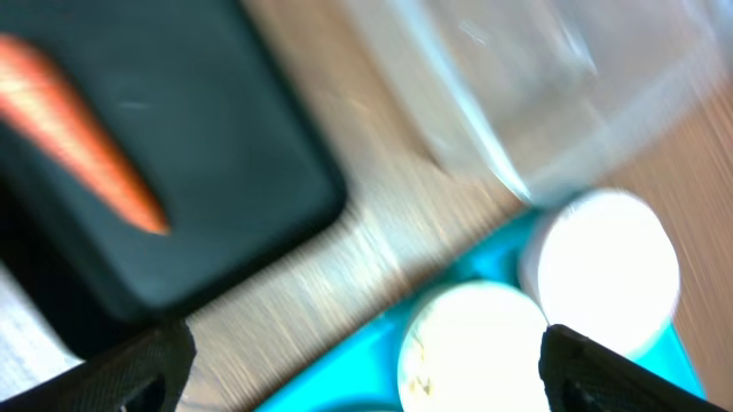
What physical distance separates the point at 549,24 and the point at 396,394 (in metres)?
0.324

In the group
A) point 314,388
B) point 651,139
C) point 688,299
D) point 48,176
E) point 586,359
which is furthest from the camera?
point 688,299

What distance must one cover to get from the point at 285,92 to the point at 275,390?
8.52 inches

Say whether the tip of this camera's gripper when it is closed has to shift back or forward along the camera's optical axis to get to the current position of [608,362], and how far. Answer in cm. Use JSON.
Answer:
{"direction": "back", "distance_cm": 2.4}

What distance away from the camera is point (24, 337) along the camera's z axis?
233mm

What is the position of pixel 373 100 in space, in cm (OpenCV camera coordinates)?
(0.4, -7.9, 27.4)

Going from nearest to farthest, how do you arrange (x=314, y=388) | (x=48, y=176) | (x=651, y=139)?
(x=48, y=176)
(x=314, y=388)
(x=651, y=139)

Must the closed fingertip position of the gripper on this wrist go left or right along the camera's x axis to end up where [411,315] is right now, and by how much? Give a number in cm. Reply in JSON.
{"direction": "right", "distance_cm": 3.3}

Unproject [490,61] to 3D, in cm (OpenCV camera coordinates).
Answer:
(9.7, -11.6, 29.4)

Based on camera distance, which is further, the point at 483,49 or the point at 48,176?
the point at 483,49

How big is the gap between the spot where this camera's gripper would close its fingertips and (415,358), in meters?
0.170

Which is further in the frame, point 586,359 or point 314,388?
point 314,388

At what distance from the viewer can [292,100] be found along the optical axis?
0.260 m

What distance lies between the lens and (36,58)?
0.720ft

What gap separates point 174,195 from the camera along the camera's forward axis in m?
0.244

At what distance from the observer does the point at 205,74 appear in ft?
0.797

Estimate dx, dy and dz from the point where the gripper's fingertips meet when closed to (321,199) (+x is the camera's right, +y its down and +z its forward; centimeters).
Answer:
(-3.2, -3.9, 17.2)

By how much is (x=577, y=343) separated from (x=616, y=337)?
26.1cm

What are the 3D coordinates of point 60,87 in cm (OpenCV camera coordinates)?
(-18.6, -7.2, 22.3)

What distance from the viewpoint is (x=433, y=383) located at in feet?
0.833

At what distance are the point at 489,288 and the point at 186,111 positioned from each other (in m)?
0.234

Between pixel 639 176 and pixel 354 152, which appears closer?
pixel 354 152

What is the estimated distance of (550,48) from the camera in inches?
12.06

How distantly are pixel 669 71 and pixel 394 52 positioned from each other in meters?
0.267

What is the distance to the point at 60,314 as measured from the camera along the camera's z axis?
213mm

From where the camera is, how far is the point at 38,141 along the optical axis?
8.78 inches

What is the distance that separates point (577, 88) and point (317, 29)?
0.729 ft
